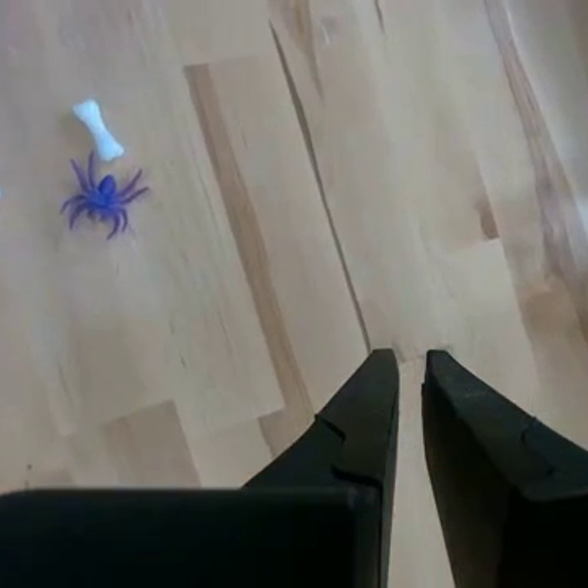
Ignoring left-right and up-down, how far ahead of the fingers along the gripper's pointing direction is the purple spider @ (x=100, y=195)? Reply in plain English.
The forward distance from the fingertips along the gripper's axis to the purple spider @ (x=100, y=195) is 11.7 cm.
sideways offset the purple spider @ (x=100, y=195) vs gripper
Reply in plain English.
The lateral move that lines the hand up with the purple spider @ (x=100, y=195) is 11.9 cm left.
